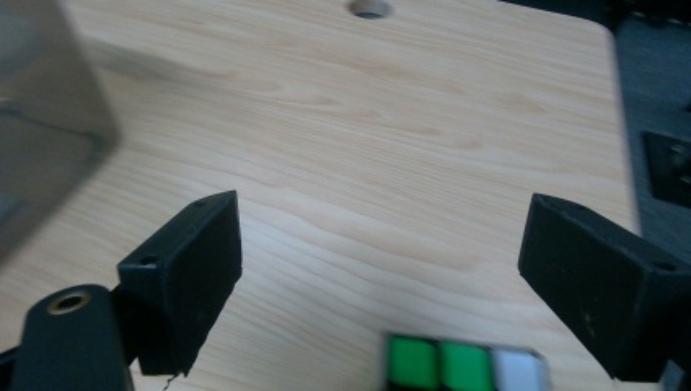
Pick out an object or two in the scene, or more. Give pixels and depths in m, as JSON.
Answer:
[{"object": "cube", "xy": [465, 362], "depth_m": 0.122}, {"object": "brown box", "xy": [46, 123], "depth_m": 0.259}]

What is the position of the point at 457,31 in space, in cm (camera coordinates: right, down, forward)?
(11.6, -16.8, 36.3)

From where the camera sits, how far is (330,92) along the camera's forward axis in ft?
0.969

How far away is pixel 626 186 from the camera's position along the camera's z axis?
9.75 inches

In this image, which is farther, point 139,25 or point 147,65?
point 139,25

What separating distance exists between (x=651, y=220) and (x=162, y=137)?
1.254 metres

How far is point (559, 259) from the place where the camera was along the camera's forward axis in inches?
3.02

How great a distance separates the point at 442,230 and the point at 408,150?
0.068m

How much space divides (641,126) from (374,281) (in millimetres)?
1494

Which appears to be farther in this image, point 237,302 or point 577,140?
point 577,140

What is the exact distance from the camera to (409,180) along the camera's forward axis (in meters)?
0.243

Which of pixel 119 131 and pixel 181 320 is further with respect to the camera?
pixel 119 131

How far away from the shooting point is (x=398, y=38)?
0.350 meters

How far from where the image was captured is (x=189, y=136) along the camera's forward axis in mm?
258

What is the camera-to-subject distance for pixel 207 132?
26.1 cm

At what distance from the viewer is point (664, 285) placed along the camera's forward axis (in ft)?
0.187

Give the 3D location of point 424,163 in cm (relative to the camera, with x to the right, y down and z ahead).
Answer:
(5.7, -2.2, 25.2)

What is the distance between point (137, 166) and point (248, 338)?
0.469 feet
